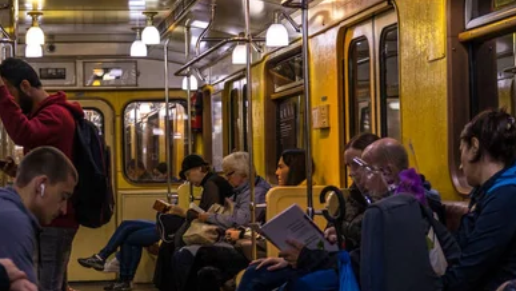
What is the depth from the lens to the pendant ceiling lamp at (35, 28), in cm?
1007.0
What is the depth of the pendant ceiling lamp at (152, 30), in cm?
1033.6
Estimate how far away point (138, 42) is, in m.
11.078
